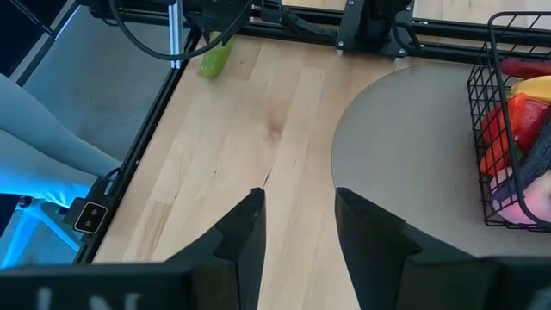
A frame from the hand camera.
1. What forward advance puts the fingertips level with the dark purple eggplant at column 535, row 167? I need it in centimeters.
19.4 centimeters
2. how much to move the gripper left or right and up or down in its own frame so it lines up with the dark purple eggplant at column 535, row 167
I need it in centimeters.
right: 28.6 centimeters, down: 6.7 centimeters
